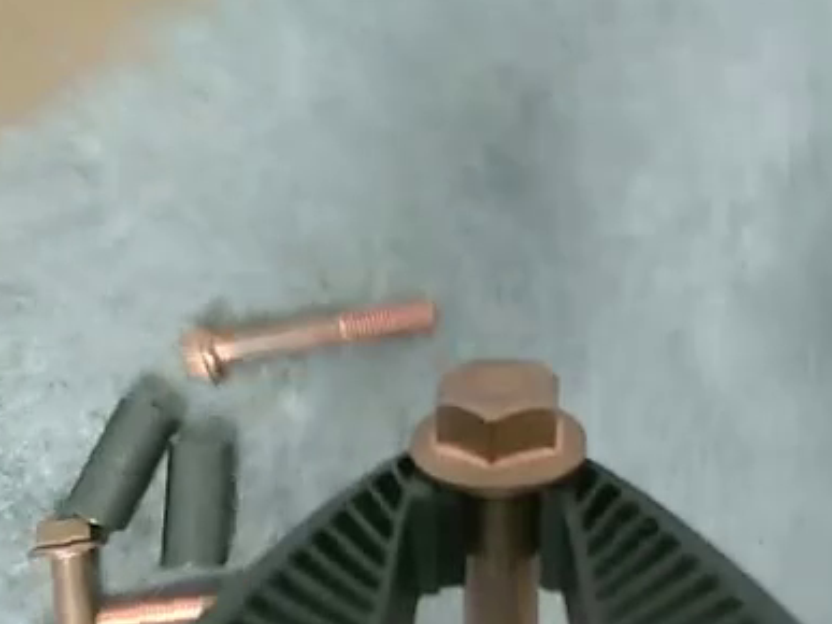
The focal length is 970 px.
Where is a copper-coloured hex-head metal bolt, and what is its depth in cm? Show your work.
Pixel: (211, 351)
Endpoints: (183, 357), (435, 325)
Span in pixels = sqrt((435 - 183)^2 + (357 - 325)^2) = 254 px
Actual span ≈ 7.3 cm
Depth = focal length * actual span / span in pixels = 970 * 7.3 / 254 = 27.9 cm
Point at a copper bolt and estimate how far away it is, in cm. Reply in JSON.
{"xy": [145, 614], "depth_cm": 27.0}
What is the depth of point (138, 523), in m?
0.283
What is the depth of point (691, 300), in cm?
31.8
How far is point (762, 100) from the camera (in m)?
0.333
